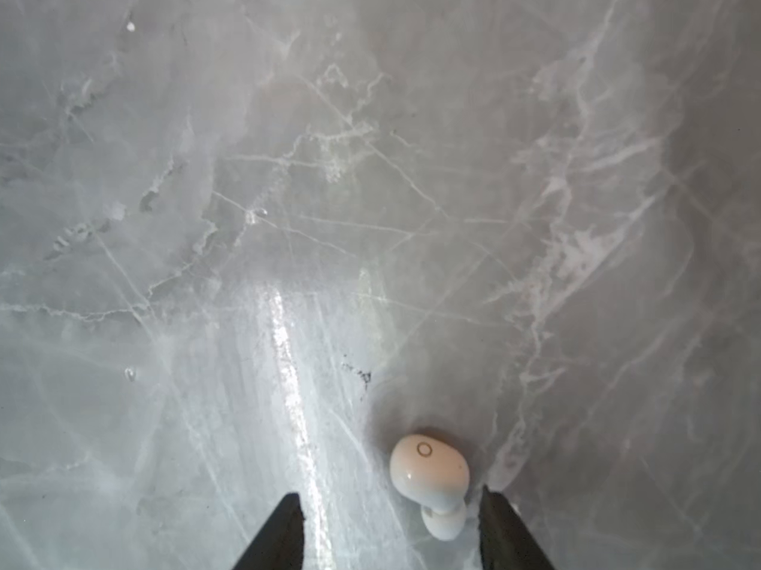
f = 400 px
1. Check the length of the white earbud at (427,465). Use a full sentence.
The physical length of the white earbud at (427,465) comes to roughly 27 millimetres.
2. How wide is the white earbud at (427,465) where the fingers would close on it? Use a full sentence.
The estimated width of the white earbud at (427,465) is 17 millimetres.
